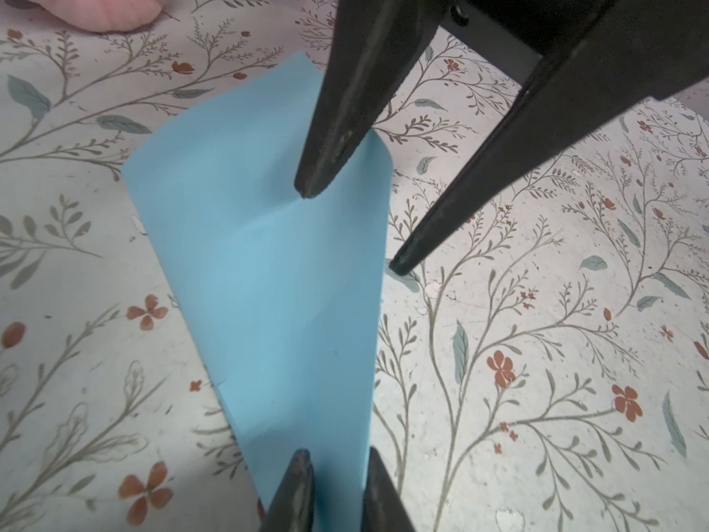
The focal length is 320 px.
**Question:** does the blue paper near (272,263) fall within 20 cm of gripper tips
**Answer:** yep

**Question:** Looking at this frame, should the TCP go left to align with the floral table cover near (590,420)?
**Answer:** nope

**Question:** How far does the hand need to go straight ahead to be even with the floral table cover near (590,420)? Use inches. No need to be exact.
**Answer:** 2 in in the pointing direction.

